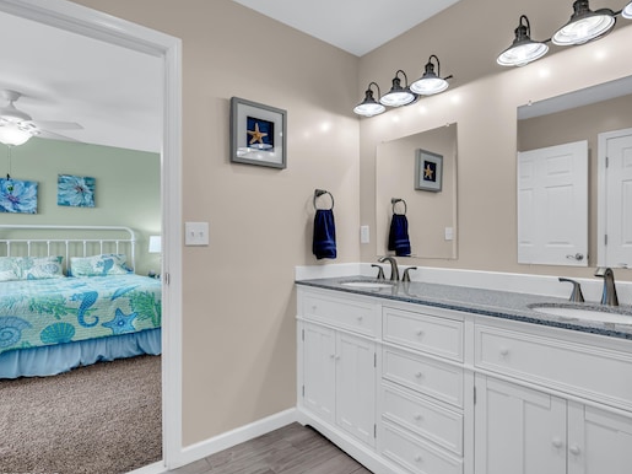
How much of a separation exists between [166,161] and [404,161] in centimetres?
144

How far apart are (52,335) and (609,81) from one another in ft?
13.6

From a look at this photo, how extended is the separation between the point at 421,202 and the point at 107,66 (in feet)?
8.51

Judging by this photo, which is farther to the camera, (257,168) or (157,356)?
(157,356)

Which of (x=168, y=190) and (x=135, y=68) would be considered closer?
(x=168, y=190)

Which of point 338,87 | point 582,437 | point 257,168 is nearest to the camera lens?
point 582,437

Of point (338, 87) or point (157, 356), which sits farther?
point (157, 356)

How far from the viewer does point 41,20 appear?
1.63 metres

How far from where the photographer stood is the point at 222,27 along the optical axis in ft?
6.80

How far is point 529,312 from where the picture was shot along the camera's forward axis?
1.26 m

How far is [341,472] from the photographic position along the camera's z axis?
70.6 inches

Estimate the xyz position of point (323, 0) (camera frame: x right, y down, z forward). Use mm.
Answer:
(47, -1340, 2081)

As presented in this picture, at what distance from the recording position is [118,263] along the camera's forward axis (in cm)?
503

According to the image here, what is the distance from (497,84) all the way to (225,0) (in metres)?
1.56

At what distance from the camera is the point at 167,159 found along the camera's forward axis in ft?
6.21

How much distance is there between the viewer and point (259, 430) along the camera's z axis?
2161mm

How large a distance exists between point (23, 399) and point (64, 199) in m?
3.05

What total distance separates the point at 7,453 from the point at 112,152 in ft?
14.0

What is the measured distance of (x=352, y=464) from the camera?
1.85 metres

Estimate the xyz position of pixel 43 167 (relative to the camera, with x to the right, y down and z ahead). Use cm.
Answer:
(-351, -89, 488)

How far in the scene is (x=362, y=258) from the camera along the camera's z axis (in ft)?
8.72

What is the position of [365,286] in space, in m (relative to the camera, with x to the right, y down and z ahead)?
(0.31, 0.31, 2.26)

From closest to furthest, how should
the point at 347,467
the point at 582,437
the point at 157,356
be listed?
1. the point at 582,437
2. the point at 347,467
3. the point at 157,356
